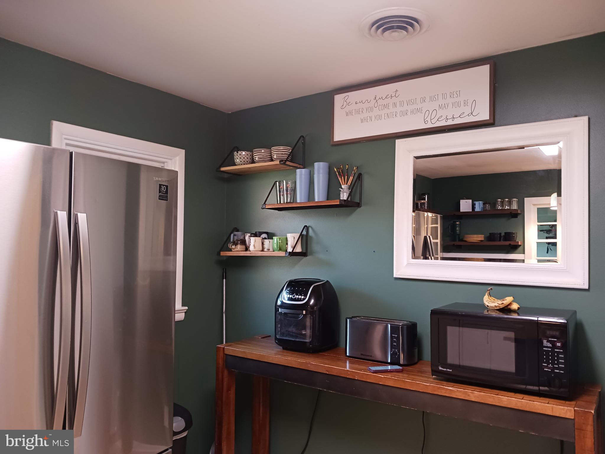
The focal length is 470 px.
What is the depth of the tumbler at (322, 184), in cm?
275.0
